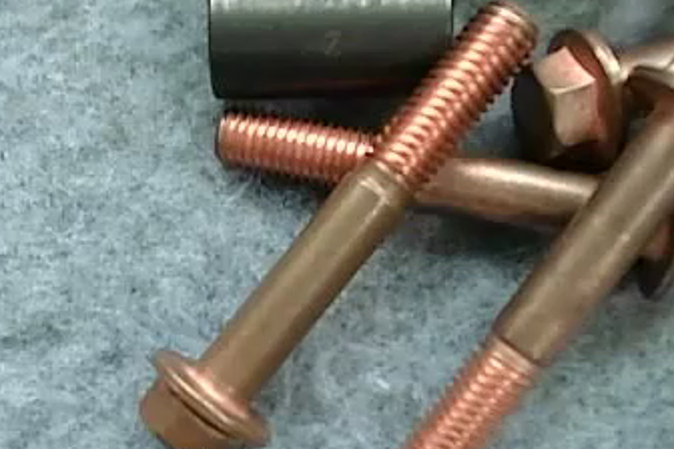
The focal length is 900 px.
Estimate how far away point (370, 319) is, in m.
0.137
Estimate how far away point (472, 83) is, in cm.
12.2
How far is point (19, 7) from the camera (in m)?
0.147
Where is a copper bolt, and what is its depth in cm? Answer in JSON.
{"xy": [195, 405], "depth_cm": 12.4}
